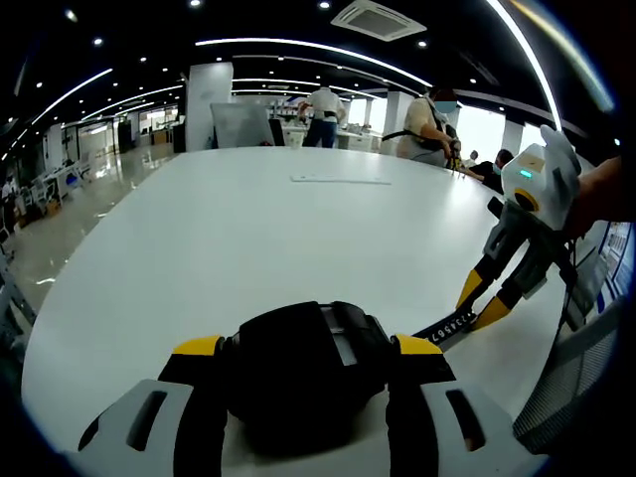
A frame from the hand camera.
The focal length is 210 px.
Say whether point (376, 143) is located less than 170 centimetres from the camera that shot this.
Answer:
no
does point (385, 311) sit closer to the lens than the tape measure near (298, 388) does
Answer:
no
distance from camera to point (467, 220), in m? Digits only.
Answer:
0.457
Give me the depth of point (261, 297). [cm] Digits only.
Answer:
19.9
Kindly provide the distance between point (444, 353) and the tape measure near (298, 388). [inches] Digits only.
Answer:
6.5
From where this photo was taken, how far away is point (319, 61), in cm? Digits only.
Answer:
327.2
